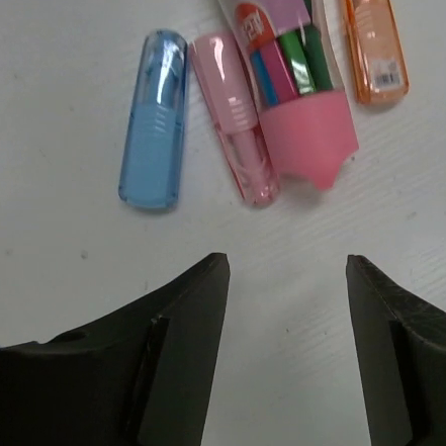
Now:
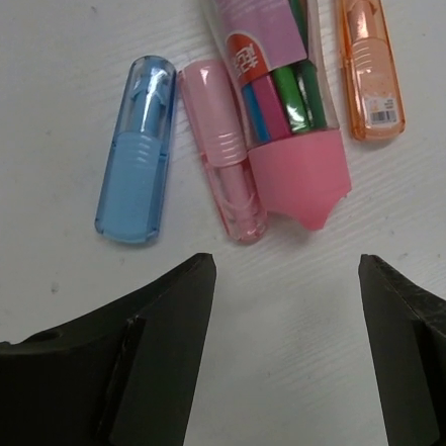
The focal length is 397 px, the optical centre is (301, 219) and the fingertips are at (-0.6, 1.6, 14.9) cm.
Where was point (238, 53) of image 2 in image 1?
[245, 19]
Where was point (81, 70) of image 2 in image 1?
[97, 48]
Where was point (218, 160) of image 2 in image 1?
[231, 127]
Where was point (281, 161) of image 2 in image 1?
[289, 124]
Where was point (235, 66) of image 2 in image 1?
[242, 34]
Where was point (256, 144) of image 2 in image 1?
[265, 108]
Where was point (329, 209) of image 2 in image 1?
[338, 171]
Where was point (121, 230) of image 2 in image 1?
[143, 197]
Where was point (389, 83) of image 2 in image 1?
[392, 46]
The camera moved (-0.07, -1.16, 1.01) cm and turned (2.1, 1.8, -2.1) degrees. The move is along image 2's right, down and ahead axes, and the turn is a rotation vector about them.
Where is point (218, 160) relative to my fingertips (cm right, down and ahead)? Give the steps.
Match in image 1: (231, 127)
Lens distortion: small
With the camera's turn undone = (231, 127) rotated by (-2.1, -1.8, 2.1) degrees = (222, 139)
Disparity in y = 139 - 160 = -21 px
Pixels from centre = 139 - 219 = -80 px
Depth = (focal length · move down - pixels from centre · move ahead) / disparity = (397 · (-1.16) - (-80) · 1.01) / (-21) = (-460.52 - (-80.8)) / (-21) = -379.72 / (-21) = 18.1 cm
Right of the camera = (x - centre x) · depth / focal length = (218 - 301) · 18.1 / 397 = -3.8 cm
Down from the camera = (y - centre y) · depth / focal length = (160 - 219) · 18.1 / 397 = -2.7 cm
From the fingertips = (right, down, depth) - fingertips = (-3.8, -2.7, 18.1) - (-0.6, 1.6, 14.9) = (-3.2, -4.3, 3.2) cm
If I closed now, would that point be between the fingertips? no
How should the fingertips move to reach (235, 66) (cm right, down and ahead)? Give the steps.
Match in image 1: (242, 34)
Lens distortion: small
With the camera's turn undone = (242, 34) rotated by (-2.1, -1.8, 2.1) degrees = (237, 48)
Disparity in y = 48 - 66 = -18 px
Pixels from centre = 48 - 219 = -171 px
Depth = (focal length · move down - pixels from centre · move ahead) / disparity = (397 · (-1.16) - (-171) · 1.01) / (-18) = (-460.52 - (-172.71)) / (-18) = -287.81 / (-18) = 16.0 cm
Right of the camera = (x - centre x) · depth / focal length = (235 - 301) · 16.0 / 397 = -2.7 cm
Down from the camera = (y - centre y) · depth / focal length = (66 - 219) · 16.0 / 397 = -6.2 cm
From the fingertips = (right, down, depth) - fingertips = (-2.7, -6.2, 16.0) - (-0.6, 1.6, 14.9) = (-2.1, -7.8, 1.1) cm
If I closed now, would that point be between the fingertips? no
